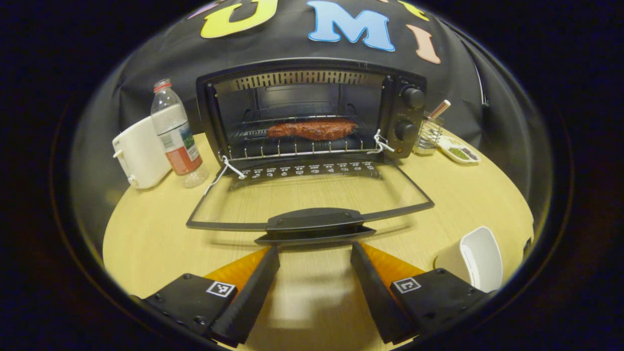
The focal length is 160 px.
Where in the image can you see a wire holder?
(429,135)

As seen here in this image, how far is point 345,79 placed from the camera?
0.606 feet

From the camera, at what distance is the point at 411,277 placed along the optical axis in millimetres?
65

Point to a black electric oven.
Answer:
(309, 85)

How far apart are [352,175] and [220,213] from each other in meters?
0.225

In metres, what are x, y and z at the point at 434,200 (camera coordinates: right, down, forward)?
(0.207, 0.046, 0.210)

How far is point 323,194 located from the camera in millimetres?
237

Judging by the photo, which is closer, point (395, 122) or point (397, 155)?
point (395, 122)

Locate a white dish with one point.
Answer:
(477,254)

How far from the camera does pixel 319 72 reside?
0.559ft

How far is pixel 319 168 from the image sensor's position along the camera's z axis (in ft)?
0.862

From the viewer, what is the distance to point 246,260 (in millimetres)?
108

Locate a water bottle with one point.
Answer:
[175, 135]

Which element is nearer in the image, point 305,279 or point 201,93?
point 305,279

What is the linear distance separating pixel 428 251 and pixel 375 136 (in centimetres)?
21.3

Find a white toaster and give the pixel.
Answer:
(139, 152)

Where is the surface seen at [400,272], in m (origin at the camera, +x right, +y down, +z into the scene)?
(0.062, 0.076, 0.079)

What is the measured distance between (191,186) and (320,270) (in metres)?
0.284

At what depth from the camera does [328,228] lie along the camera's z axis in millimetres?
136

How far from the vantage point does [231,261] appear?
0.469ft

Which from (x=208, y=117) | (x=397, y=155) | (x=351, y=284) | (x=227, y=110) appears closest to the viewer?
(x=351, y=284)

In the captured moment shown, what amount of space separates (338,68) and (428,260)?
296 mm
